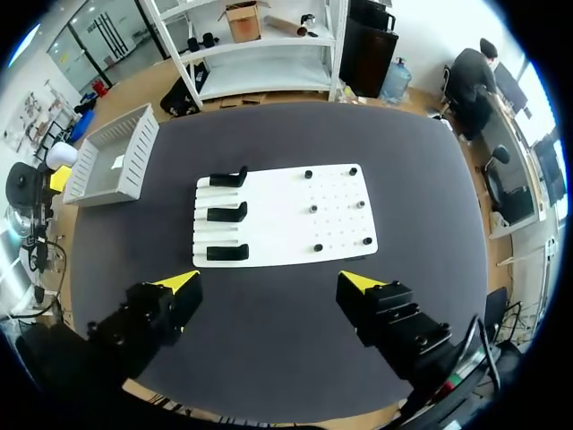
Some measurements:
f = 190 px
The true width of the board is 15.7 cm.
